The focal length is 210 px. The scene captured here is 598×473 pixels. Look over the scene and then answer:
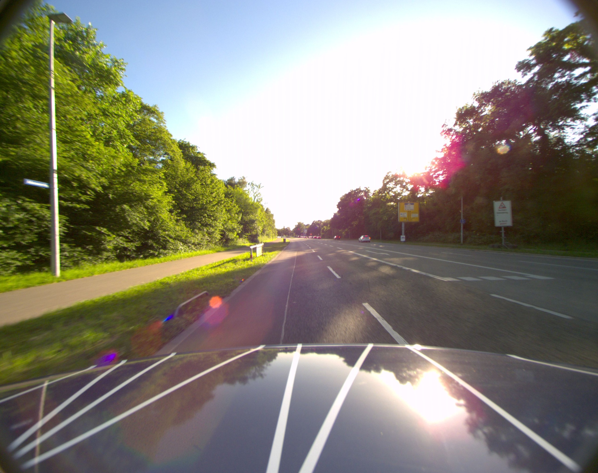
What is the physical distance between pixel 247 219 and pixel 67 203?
28588 millimetres

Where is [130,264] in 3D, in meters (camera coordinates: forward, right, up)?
(10.89, -8.80, -1.33)

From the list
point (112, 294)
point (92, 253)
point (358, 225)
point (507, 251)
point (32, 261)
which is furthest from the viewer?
point (358, 225)

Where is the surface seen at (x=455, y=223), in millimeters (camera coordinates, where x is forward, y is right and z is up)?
(29842, 22022, 2115)

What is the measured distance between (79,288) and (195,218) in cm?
1181

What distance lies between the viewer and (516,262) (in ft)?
37.3

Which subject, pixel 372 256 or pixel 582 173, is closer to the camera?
pixel 372 256

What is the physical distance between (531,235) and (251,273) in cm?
2491

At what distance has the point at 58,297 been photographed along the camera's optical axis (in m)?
5.67

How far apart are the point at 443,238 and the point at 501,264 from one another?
21.1m

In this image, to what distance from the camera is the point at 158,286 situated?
668 cm

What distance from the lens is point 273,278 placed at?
8642 mm

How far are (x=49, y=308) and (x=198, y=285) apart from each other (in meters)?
3.22

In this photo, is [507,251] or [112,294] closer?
[112,294]

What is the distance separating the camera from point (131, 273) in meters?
9.10

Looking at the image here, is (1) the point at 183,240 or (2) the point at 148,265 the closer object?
(2) the point at 148,265

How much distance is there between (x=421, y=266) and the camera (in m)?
10.5

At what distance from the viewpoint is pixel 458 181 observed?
74.2ft

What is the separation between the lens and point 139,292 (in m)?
6.18

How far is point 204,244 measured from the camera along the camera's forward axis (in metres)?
18.4

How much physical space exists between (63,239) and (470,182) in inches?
1334

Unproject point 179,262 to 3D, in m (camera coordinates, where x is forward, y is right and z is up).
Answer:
(12.91, -7.40, -1.46)

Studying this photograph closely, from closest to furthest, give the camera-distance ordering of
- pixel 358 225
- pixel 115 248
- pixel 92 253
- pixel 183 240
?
1. pixel 92 253
2. pixel 115 248
3. pixel 183 240
4. pixel 358 225
